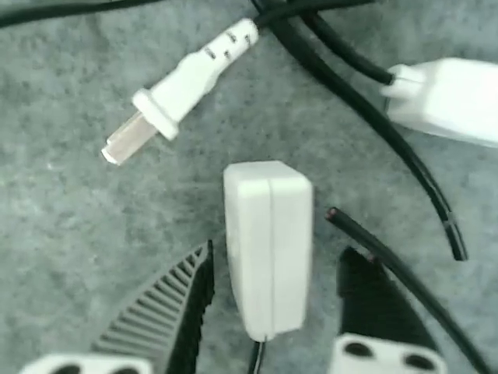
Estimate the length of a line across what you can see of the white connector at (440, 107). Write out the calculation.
Actual span ≈ 2.3 cm
Edge pixels: (437, 135), (447, 58)
Span in the image = √((447 - 437)² + (135 - 58)²) = 78 px
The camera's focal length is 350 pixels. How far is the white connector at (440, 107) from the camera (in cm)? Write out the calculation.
Distance = focal length × actual span / span in the image = 350 × 2.3 / 78 = 10.3 cm
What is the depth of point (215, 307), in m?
0.121
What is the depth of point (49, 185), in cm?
10.3
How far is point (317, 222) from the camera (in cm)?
12.2
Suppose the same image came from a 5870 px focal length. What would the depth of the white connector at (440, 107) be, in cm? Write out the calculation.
Distance = focal length × actual span / span in the image = 5870 × 2.3 / 78 = 173.1 cm
